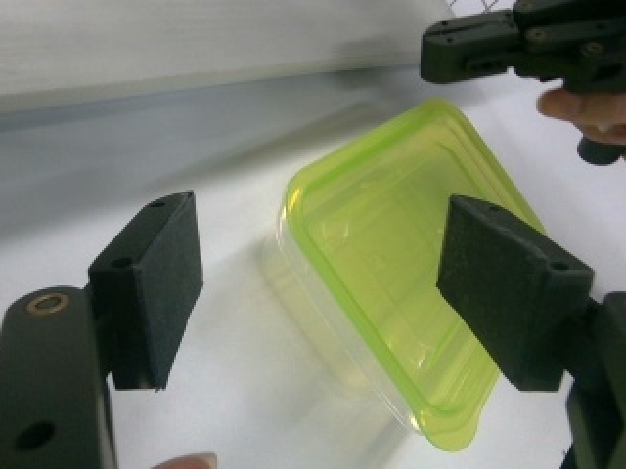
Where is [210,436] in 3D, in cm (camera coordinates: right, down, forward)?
(-3.6, 7.2, 14.8)

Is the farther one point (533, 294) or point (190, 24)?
point (190, 24)

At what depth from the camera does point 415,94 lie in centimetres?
32.0

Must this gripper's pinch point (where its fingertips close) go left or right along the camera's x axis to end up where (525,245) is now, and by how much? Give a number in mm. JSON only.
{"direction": "right", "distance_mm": 37}

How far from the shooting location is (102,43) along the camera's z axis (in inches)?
6.54

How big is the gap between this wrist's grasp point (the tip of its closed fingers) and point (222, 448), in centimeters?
8.7

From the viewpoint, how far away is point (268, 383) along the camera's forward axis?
16.9 centimetres

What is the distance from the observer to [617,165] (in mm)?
519

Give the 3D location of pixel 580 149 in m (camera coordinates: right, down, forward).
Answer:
(0.164, -0.052, 0.268)

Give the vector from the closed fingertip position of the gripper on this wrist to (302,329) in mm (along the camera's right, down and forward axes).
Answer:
(-10, 36, 75)

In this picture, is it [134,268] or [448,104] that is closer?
[134,268]

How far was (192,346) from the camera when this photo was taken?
157 millimetres

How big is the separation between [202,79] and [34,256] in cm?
10.7

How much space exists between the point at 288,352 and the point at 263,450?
39 millimetres

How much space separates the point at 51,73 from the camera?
0.492 feet

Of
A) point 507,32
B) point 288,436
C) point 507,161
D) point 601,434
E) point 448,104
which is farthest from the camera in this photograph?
point 507,161

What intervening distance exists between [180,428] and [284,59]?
7.25 inches

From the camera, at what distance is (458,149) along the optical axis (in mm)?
238

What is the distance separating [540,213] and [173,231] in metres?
0.349

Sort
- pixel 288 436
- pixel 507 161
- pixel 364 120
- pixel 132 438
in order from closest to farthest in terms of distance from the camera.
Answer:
pixel 132 438
pixel 288 436
pixel 364 120
pixel 507 161

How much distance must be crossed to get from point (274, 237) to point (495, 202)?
0.409 feet

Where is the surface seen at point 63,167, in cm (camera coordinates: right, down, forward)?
(-9.4, -2.6, 15.5)

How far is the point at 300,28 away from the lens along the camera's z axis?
24.5cm

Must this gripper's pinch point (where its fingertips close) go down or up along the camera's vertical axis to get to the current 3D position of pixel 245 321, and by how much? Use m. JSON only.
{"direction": "down", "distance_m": 0.029}

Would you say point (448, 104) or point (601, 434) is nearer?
point (601, 434)

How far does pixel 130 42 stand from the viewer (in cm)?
17.4

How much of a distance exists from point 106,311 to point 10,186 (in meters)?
0.102
